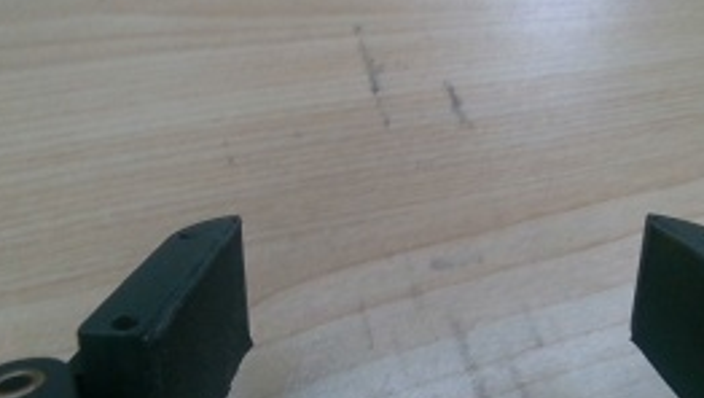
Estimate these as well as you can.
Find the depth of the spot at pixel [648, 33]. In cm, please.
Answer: 18.2cm.
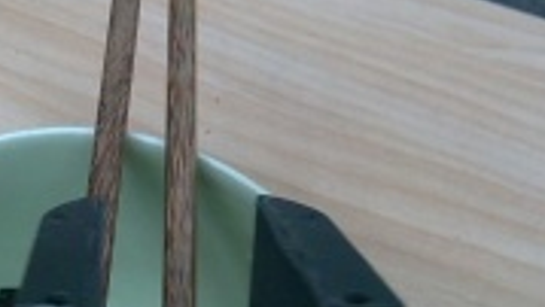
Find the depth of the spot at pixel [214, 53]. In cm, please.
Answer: 26.4cm.
